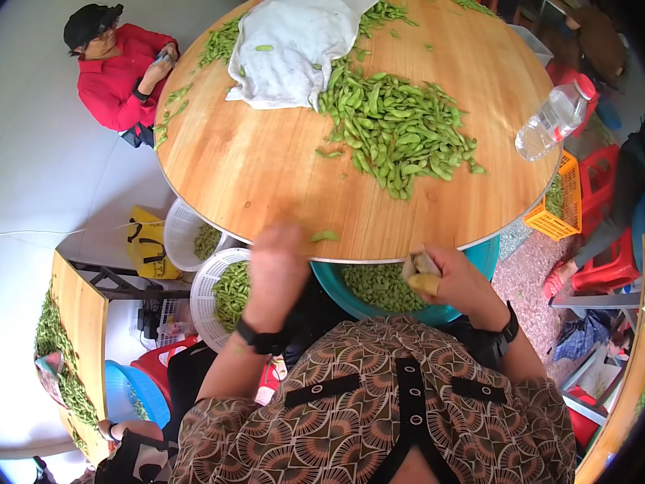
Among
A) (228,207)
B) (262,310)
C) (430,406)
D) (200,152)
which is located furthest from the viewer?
(200,152)

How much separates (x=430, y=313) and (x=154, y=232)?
122.4 cm

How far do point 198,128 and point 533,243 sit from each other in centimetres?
151.7

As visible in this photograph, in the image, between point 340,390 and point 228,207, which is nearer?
point 340,390

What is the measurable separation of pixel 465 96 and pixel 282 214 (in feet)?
1.417

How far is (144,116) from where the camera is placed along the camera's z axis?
0.679 meters

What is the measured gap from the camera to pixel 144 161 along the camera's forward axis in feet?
3.317

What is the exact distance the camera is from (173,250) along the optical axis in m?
1.065

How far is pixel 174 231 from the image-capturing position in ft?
3.596

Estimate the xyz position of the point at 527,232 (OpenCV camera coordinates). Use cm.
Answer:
(108.4, -4.3, 97.4)

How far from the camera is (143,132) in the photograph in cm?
76.4

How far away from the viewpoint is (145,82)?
0.557 meters

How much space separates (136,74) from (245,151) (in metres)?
0.714

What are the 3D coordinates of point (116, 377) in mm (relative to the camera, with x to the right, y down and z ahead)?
(-784, 540, 600)

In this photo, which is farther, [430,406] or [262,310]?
[262,310]

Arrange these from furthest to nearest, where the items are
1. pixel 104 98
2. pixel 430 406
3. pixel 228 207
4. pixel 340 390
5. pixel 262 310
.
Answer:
1. pixel 104 98
2. pixel 228 207
3. pixel 262 310
4. pixel 340 390
5. pixel 430 406

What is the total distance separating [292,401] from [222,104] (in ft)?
1.913

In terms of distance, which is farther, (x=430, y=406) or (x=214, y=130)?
(x=214, y=130)

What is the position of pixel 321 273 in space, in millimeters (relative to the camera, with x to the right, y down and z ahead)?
(-1, 64, 498)

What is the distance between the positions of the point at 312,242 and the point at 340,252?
4.3 centimetres

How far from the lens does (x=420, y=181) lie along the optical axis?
0.359 m

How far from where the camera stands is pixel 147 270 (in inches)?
37.20

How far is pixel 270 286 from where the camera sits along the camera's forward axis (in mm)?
314
